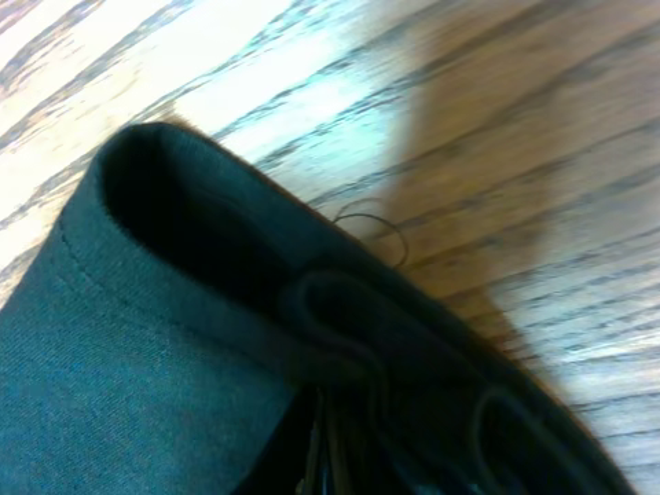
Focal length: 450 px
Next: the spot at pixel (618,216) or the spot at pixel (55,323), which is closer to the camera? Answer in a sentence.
The spot at pixel (618,216) is nearer.
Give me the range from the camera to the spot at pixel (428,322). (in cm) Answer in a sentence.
That's 8.5 cm.
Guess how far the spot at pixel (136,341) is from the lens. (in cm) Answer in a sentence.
The spot at pixel (136,341) sits about 9.8 cm away.
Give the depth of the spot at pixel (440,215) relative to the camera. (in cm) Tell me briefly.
Looks like 7.8 cm.
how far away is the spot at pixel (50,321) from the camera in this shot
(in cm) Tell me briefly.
10.1 cm or so.
